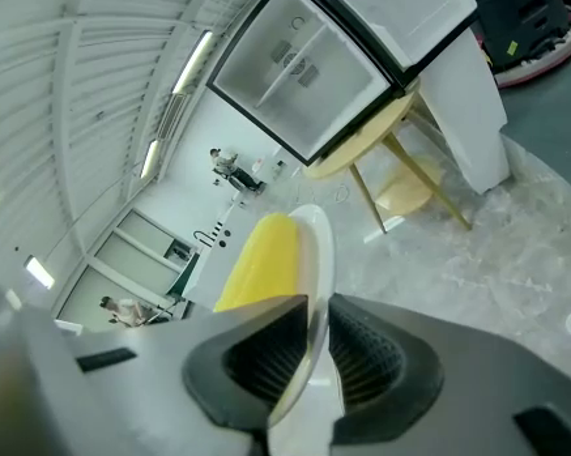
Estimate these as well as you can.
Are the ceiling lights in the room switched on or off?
The ceiling lights are switched on.
distance camera point column 214, row 122
I need it in inches. Leave out the unit.
152.2
What's the camera depth reading for point column 437, row 228, in inches? Leave out the unit.
33.8
At what distance from the camera does the point near column 259, row 260 appear, in inches? Leave out the unit.
5.5
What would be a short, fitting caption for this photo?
Gripper holding a white plate
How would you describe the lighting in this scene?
Bright indoor lighting
